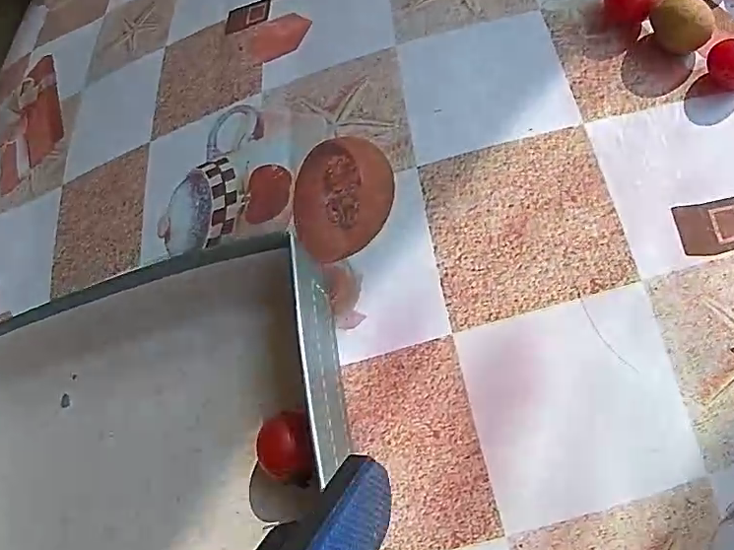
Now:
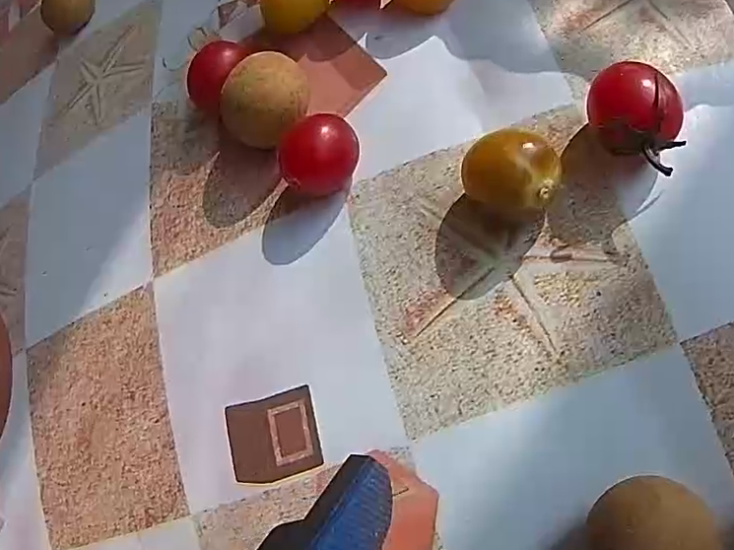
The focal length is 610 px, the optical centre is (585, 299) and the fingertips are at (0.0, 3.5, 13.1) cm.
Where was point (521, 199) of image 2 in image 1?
out of view
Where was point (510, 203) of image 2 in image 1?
out of view
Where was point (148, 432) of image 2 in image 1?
[594, 224]
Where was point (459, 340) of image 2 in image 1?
out of view
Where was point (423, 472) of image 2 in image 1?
out of view
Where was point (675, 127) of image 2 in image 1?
out of view
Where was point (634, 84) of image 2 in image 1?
out of view
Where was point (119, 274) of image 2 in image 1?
[542, 117]
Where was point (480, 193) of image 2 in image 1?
out of view
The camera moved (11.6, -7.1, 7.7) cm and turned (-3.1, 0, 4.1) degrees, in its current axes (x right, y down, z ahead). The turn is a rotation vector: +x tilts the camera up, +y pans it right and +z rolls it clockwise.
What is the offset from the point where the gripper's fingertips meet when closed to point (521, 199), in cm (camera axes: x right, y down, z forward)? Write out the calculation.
In image 1: out of view, so can't triangulate
Depth by eye ≈ 12.7 cm
Right of the camera = (x − centre x) × depth ÷ focal length = (521 − 585) × 12.7 ÷ 610 = -1.3 cm
Down from the camera = (y − centre y) × depth ÷ focal length = (199 − 299) × 12.7 ÷ 610 = -2.1 cm
Offset = (right, down, depth) − fingertips = (-1.3, -2.1, 12.7) − (0.0, 3.5, 13.1) = (-1.3, -5.6, -0.4) cm
Would closing now pinch that exact spot? no
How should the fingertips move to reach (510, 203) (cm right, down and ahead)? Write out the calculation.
In image 1: out of view, so can't triangulate
Depth by eye ≈ 12.7 cm
Right of the camera = (x − centre x) × depth ÷ focal length = (510 − 585) × 12.7 ÷ 610 = -1.6 cm
Down from the camera = (y − centre y) × depth ÷ focal length = (203 − 299) × 12.7 ÷ 610 = -2.0 cm
Offset = (right, down, depth) − fingertips = (-1.6, -2.0, 12.7) − (0.0, 3.5, 13.1) = (-1.6, -5.5, -0.4) cm
Would closing now pinch that exact spot? no
